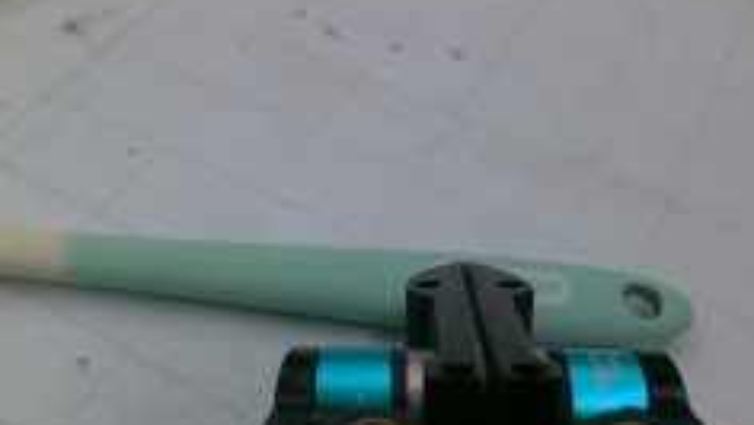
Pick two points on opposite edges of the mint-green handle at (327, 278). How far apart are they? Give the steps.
Real size ≈ 10.5 cm
Endpoints: (67, 251), (693, 317)
Size in the image = √((693 - 67)² + (317 - 251)²) = 629 px
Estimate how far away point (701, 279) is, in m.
0.13
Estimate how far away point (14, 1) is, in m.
0.16
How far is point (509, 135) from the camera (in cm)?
14.7
